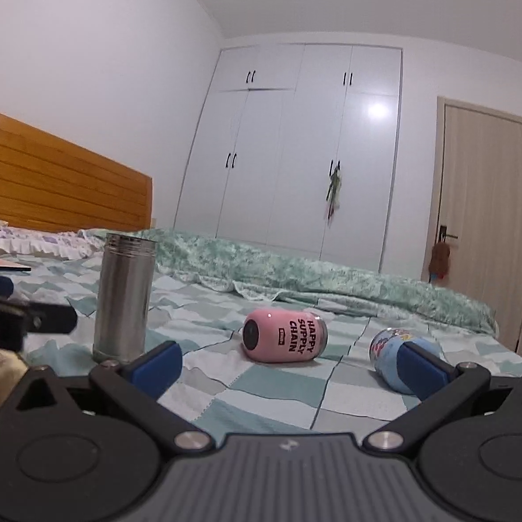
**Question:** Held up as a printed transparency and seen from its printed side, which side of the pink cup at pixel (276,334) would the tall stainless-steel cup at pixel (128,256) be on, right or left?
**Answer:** left

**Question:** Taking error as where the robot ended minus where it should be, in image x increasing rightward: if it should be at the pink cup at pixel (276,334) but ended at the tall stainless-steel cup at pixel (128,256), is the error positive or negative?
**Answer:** negative

